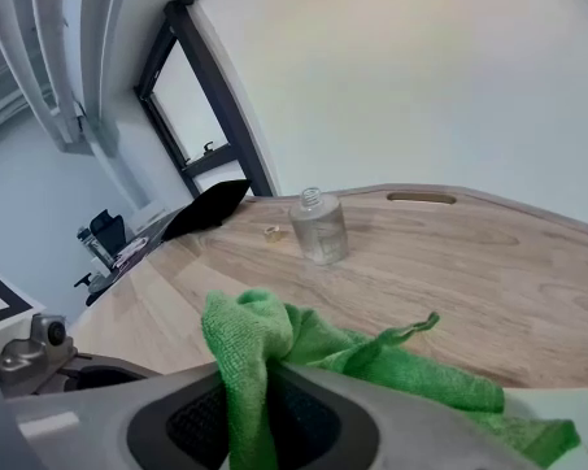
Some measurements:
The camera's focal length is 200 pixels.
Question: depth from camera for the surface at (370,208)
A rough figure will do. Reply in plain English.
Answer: 348mm.

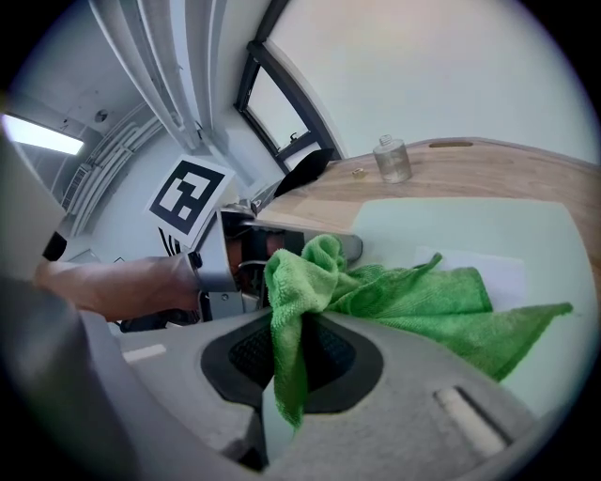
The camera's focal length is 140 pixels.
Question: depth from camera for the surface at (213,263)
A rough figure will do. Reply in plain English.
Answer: 92mm.

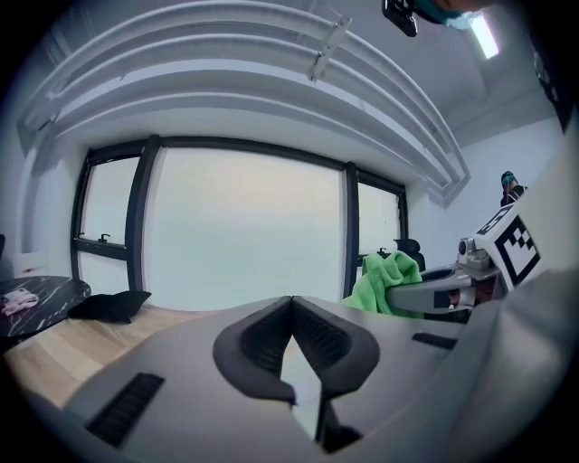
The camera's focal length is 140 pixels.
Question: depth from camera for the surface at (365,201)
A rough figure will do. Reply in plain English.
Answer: 1143mm.

